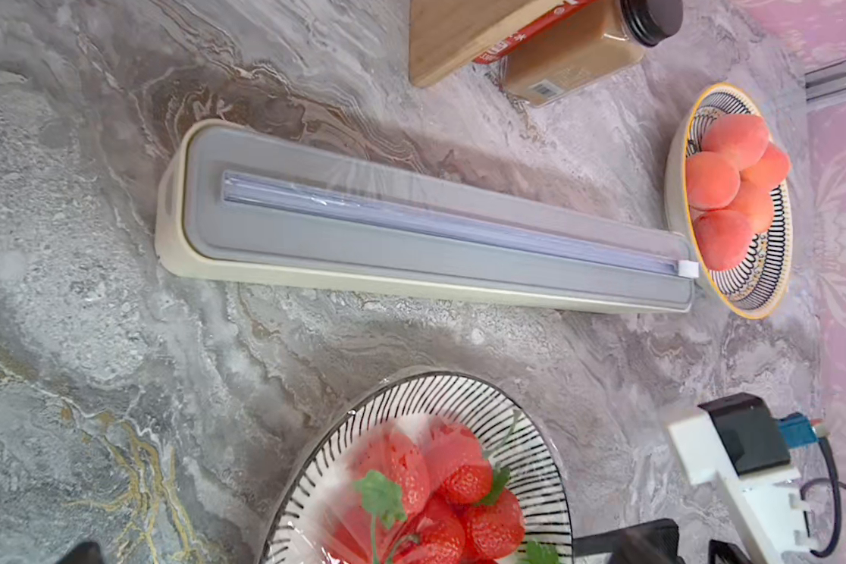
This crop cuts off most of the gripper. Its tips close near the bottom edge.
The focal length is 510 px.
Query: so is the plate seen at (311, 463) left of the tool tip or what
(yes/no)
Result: Yes
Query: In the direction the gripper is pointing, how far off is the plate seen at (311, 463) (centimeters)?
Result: 11.8 centimeters
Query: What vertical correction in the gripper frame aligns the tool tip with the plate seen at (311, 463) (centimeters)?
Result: Down 10.0 centimeters
